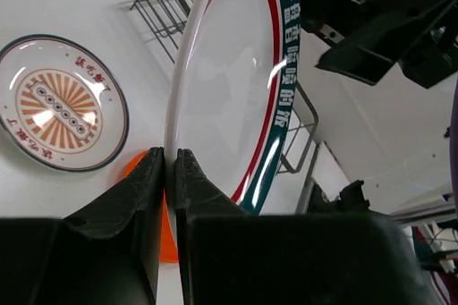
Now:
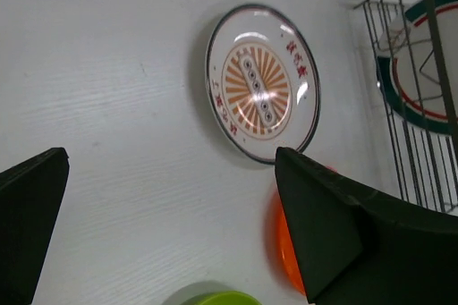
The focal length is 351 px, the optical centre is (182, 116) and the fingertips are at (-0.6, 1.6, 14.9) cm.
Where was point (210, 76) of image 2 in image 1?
[3, 116]
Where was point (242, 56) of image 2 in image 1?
[34, 86]
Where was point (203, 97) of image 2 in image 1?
[3, 138]
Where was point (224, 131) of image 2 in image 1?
[37, 159]
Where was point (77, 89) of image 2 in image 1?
out of view
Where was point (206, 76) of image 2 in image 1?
out of view
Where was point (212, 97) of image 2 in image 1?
[13, 134]
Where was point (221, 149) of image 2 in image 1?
[42, 176]
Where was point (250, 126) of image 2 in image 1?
[64, 144]
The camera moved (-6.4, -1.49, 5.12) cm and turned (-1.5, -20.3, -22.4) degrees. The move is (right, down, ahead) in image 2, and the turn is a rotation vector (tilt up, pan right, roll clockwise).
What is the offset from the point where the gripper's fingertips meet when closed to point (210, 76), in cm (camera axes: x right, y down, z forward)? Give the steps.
In image 1: (3, 116)
Lens distortion: small
Corrected for the turn = (3, 116) rotated by (1.5, 20.3, 22.4) degrees = (151, 69)
Shift in x = 151 − 210 = -59 px
Pixels from centre = 151 − 182 = -31 px
Depth = (focal length × move right − pixels from centre × move ahead) ÷ shift = (351 × (-6.4) − (-31) × 5.12) ÷ (-59) = (-2246.4 − (-158.72)) ÷ (-59) = -2087.68 ÷ (-59) = 35.4 cm
Right of the camera = (x − centre x) × depth ÷ focal length = (210 − 182) × 35.4 ÷ 351 = 2.8 cm
Down from the camera = (y − centre y) × depth ÷ focal length = (76 − 116) × 35.4 ÷ 351 = -4.0 cm
From the fingertips = (right, down, depth) − fingertips = (2.8, -4.0, 35.4) − (-0.6, 1.6, 14.9) = (3.4, -5.6, 20.5) cm
Between the fingers? no
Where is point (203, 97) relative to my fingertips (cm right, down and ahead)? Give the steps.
In image 1: (3, 138)
Lens distortion: small
Corrected for the turn = (3, 138) rotated by (1.5, 20.3, 22.4) degrees = (144, 87)
Shift in x = 144 − 203 = -59 px
Pixels from centre = 144 − 182 = -38 px
Depth = (focal length × move right − pixels from centre × move ahead) ÷ shift = (351 × (-6.4) − (-38) × 5.12) ÷ (-59) = (-2246.4 − (-194.56)) ÷ (-59) = -2051.84 ÷ (-59) = 34.8 cm
Right of the camera = (x − centre x) × depth ÷ focal length = (203 − 182) × 34.8 ÷ 351 = 2.1 cm
Down from the camera = (y − centre y) × depth ÷ focal length = (97 − 116) × 34.8 ÷ 351 = -1.9 cm
From the fingertips = (right, down, depth) − fingertips = (2.1, -1.9, 34.8) − (-0.6, 1.6, 14.9) = (2.7, -3.5, 19.9) cm
Between the fingers? no
